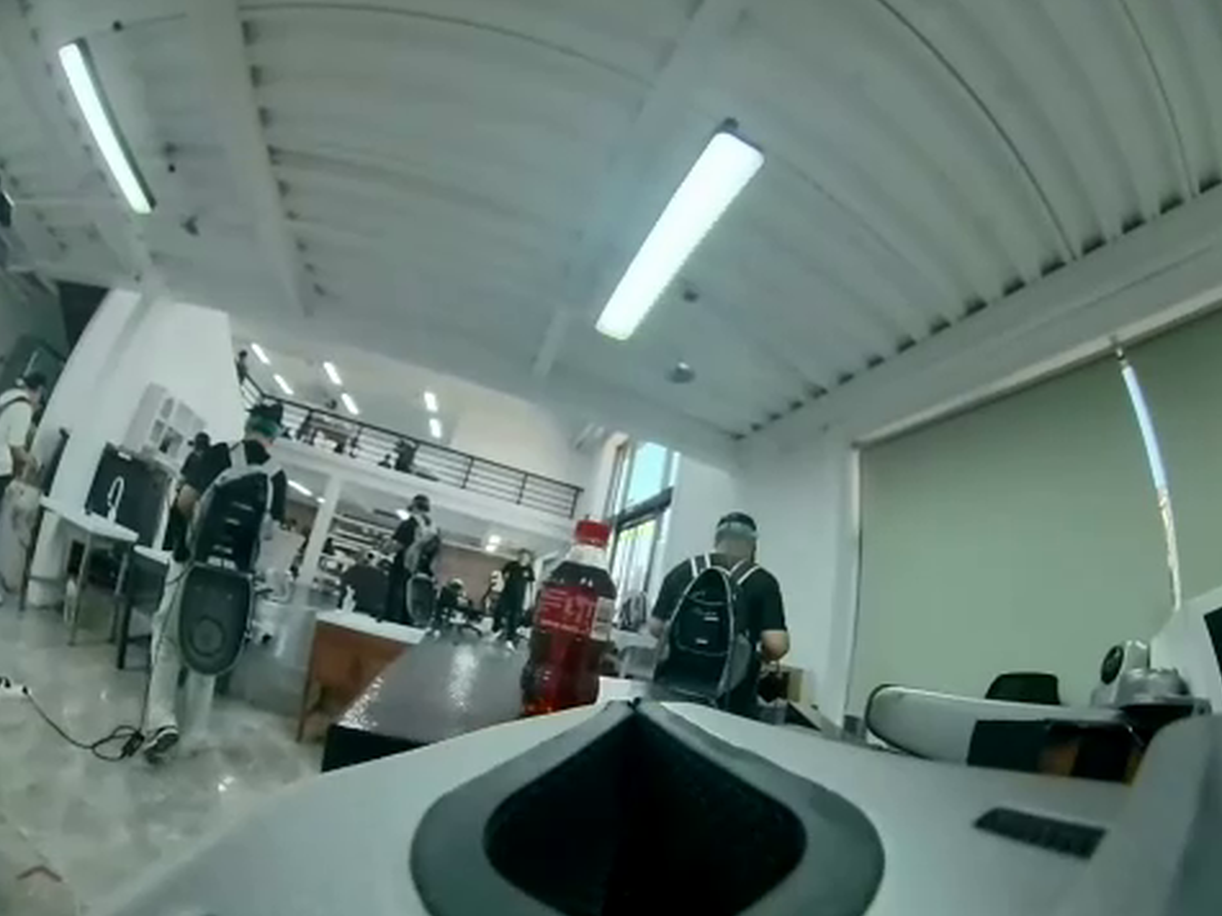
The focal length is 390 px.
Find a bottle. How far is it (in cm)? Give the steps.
Pixel: (569, 644)
Edge pixels: (537, 613), (610, 628)
Size in the image = sqrt((610 - 537)^2 + (628 - 613)^2) = 75 px
True size: about 5.5 cm
Depth = focal length * true size / size in the image = 390 * 5.5 / 75 = 28.6 cm
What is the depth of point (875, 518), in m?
2.201
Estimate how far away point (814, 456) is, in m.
2.574
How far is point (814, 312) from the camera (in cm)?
188.9
